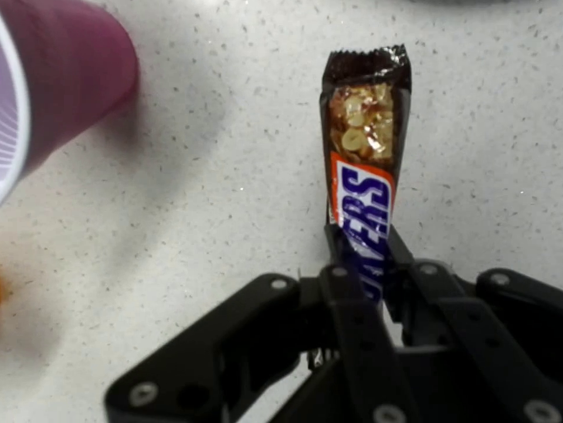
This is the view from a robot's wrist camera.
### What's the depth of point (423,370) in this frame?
Depth: 3 inches.

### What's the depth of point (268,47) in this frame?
Depth: 8 inches.

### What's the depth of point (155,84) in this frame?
Depth: 9 inches.

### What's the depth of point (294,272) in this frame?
Depth: 10 inches.

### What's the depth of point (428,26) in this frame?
Depth: 8 inches.

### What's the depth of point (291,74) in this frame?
Depth: 9 inches.

